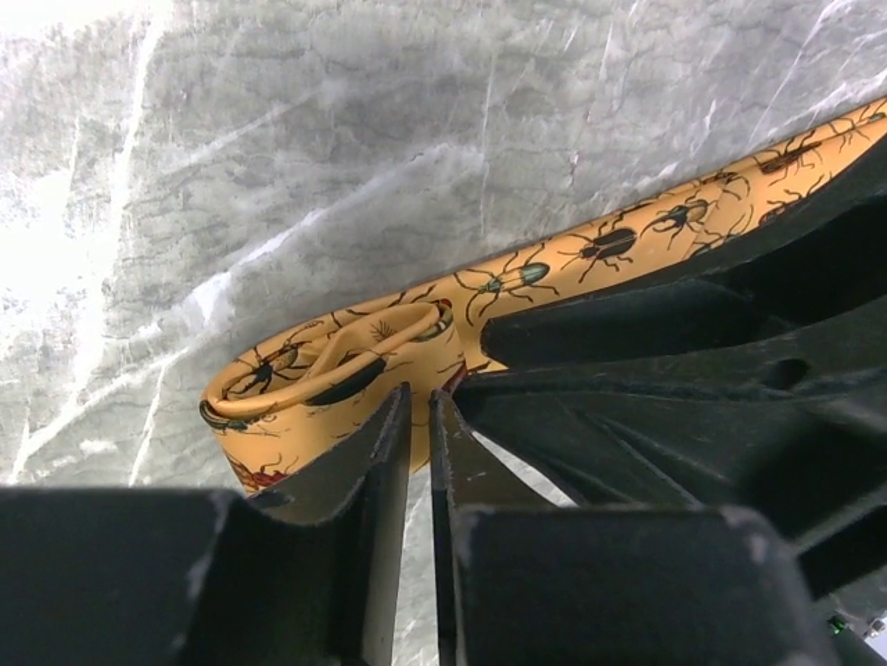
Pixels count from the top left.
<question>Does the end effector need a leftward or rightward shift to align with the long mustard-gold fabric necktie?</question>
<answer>Left.</answer>
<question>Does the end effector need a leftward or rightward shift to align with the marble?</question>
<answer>Left.</answer>
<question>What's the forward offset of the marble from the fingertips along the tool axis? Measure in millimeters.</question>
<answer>About 41 millimeters.</answer>
